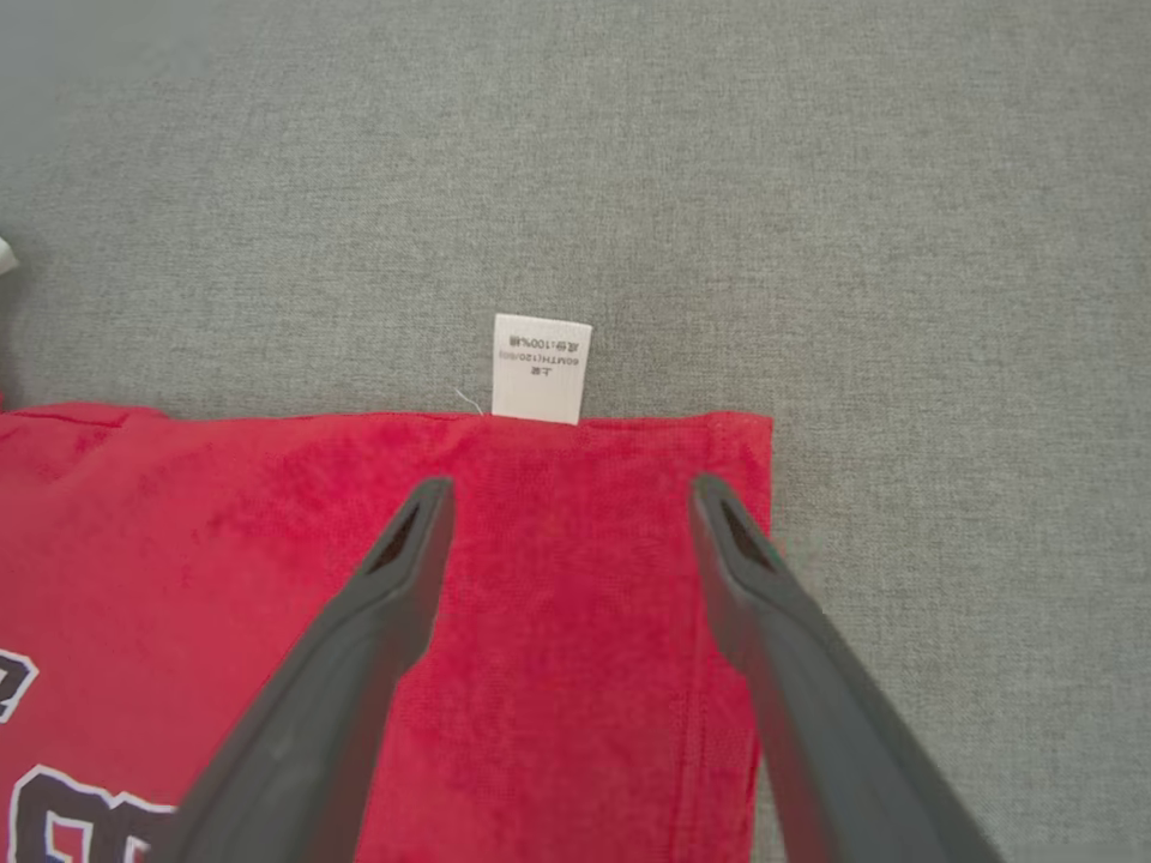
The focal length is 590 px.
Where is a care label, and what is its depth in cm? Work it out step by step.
Location: (540, 368)
Edges: (493, 363), (584, 374)
Size in the image = sqrt((584 - 493)^2 + (374 - 363)^2) = 92 px
True size ≈ 2.5 cm
Depth = focal length * true size / size in the image = 590 * 2.5 / 92 = 16.0 cm
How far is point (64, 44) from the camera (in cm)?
25.3
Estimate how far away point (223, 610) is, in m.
0.17
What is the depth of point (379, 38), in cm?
22.8
